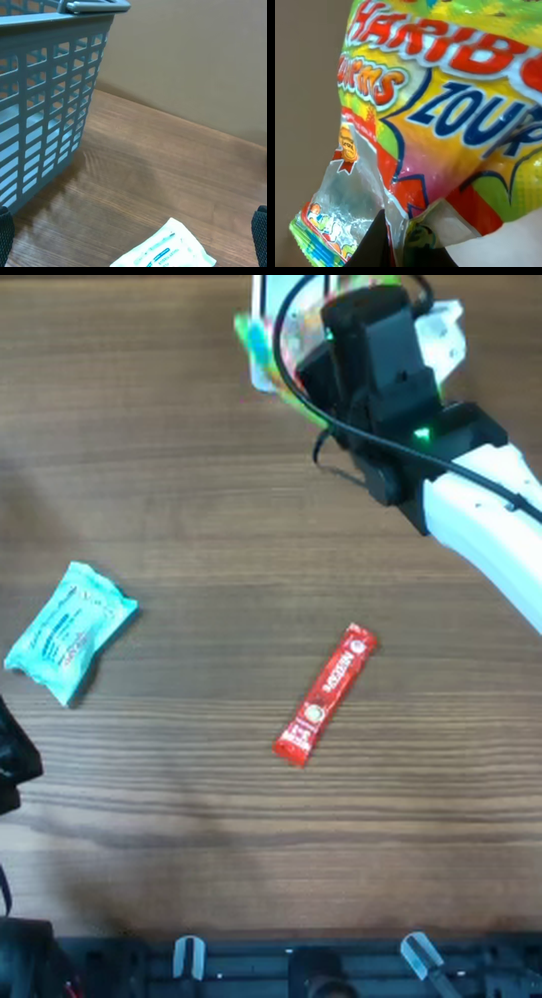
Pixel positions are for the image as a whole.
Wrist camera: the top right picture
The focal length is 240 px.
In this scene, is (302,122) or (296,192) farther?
(296,192)

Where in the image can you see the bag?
(479, 111)

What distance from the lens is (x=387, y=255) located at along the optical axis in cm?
6.7

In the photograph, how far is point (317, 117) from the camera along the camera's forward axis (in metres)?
0.350

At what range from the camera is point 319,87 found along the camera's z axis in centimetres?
31.2

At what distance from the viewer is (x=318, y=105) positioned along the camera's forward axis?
1.095 feet

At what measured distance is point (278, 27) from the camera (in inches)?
9.22

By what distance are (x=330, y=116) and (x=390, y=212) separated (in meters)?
0.314

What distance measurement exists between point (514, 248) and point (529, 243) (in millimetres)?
16

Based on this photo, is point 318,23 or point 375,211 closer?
point 375,211

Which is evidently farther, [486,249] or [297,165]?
[297,165]

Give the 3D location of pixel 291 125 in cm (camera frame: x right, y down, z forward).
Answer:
(-16.6, -1.2, 33.8)

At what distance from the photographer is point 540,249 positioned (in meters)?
0.215

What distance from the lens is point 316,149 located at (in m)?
0.405

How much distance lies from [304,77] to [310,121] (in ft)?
0.264

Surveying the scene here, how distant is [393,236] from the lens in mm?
67

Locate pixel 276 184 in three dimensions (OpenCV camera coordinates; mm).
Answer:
(-239, 92, 426)

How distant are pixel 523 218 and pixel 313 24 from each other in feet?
0.936
